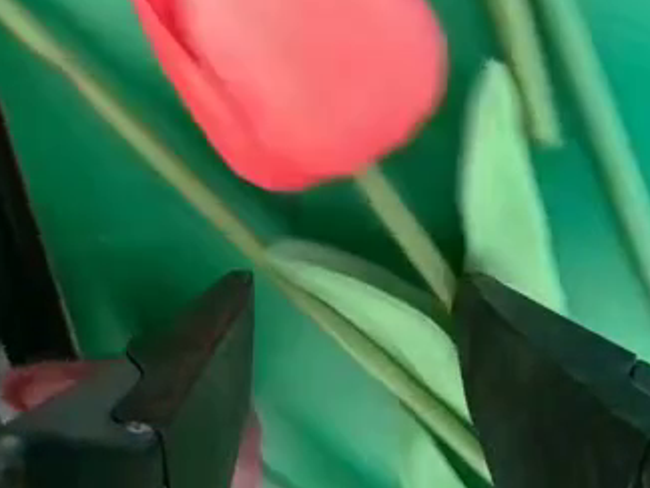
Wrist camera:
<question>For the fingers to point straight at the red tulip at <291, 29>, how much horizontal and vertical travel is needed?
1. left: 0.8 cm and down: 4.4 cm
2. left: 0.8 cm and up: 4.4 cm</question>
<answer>2</answer>
